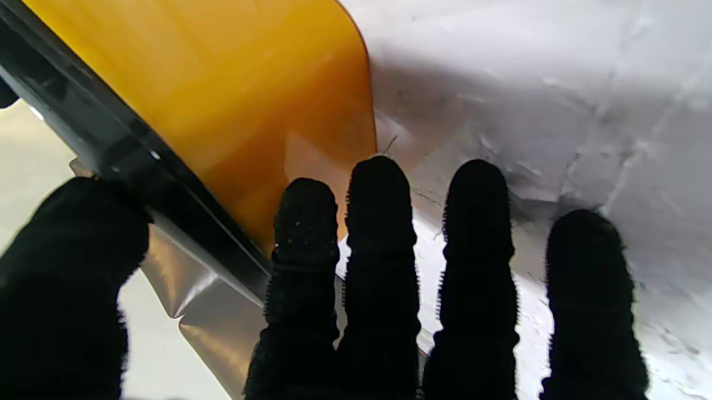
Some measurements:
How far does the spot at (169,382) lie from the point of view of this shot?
The spot at (169,382) is at a depth of 43.8 centimeters.
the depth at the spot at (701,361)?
The camera is separated from the spot at (701,361) by 9.7 centimeters.
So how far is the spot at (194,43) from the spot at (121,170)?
The direct distance between the spot at (194,43) and the spot at (121,170) works out to 3.3 centimeters.
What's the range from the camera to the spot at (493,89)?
Relative to the camera, the spot at (493,89) sits at a depth of 8.8 centimeters.
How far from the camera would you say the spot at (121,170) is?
The distance from the camera to the spot at (121,170) comes out to 8.3 centimeters.
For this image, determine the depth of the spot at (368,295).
Along the camera's viewing axis, the spot at (368,295) is 8.9 centimeters out.
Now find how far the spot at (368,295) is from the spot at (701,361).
Measured point to point, the spot at (701,361) and the spot at (368,295) are 9.3 centimeters apart.
